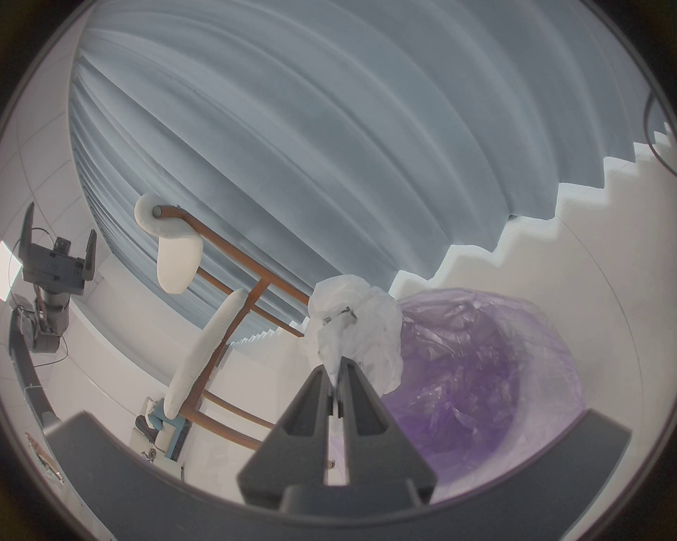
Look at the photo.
Operator: Less than 20 inches from the camera: is that where the spot at (331, 174) is? (Y/N)
Robot: Y
Operator: Less than 20 inches from the camera: is that where the spot at (371, 148) is? (Y/N)
Robot: Y
Operator: Less than 30 inches from the camera: is that where the spot at (293, 143) is? (Y/N)
Robot: Y
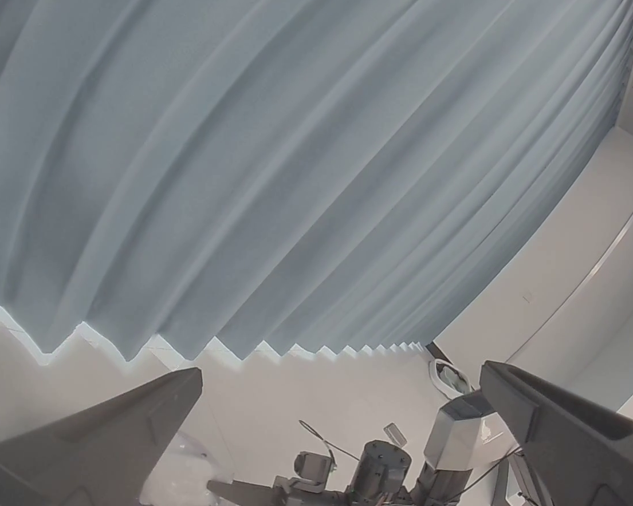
Operator: Less than 120 inches from the camera: is that where the spot at (466, 283) is? (Y/N)
Robot: Y
Operator: Less than 200 inches from the camera: is that where the spot at (435, 309) is? (Y/N)
Robot: Y
Operator: Less than 40 inches from the camera: is that where the spot at (407, 309) is? (Y/N)
Robot: N
